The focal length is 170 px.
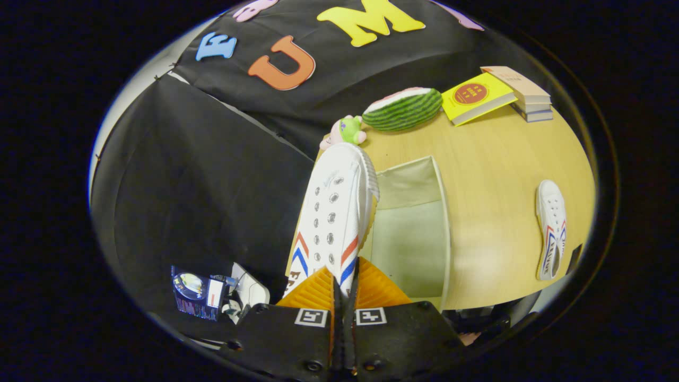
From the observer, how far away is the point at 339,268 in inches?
4.53

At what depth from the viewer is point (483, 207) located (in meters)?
0.308

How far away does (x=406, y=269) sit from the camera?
363 millimetres

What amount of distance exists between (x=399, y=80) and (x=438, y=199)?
64.2 centimetres

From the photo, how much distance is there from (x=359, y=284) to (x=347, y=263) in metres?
0.020

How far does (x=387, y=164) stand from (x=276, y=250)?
95.5 centimetres

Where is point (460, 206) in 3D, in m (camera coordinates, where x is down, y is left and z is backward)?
(0.023, -0.274, -0.351)

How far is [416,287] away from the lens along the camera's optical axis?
1.059ft

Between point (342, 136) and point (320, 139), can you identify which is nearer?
point (342, 136)

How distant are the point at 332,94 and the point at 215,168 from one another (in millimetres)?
787

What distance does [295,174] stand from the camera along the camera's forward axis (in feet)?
3.650

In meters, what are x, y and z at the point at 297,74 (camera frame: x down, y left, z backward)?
(-0.698, 0.236, -0.626)

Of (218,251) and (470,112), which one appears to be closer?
(470,112)

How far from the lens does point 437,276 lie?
30.6 cm

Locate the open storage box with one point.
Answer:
[414, 233]

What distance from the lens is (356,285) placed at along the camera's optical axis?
100 mm

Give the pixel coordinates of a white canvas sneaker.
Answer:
[333, 213]

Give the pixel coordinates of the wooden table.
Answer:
(493, 158)

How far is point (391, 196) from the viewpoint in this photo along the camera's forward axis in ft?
1.288
